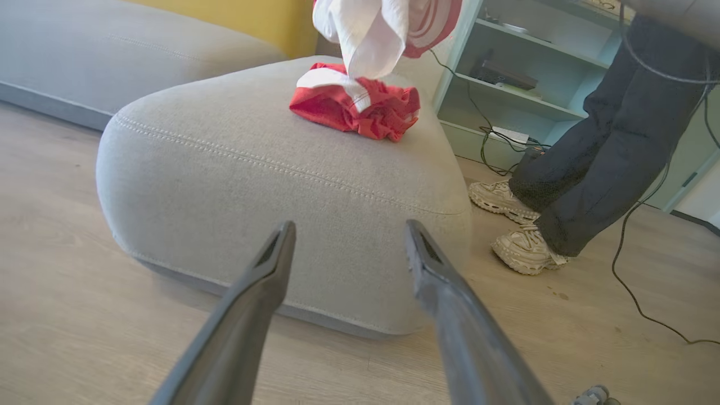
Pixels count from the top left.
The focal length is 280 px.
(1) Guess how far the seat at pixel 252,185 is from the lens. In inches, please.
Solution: around 14.3 inches
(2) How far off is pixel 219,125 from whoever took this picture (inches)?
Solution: around 15.1 inches
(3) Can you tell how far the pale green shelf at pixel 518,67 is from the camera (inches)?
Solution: around 59.3 inches
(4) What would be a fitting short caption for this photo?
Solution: Red and white fabric on a grey ottoman
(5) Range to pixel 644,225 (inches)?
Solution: around 58.9 inches
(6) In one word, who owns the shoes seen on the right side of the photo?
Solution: Unknown
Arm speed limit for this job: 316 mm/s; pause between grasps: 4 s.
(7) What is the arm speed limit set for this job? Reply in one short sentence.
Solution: The arm speed limit is 316 mm/s.
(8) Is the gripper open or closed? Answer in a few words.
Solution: It is open.
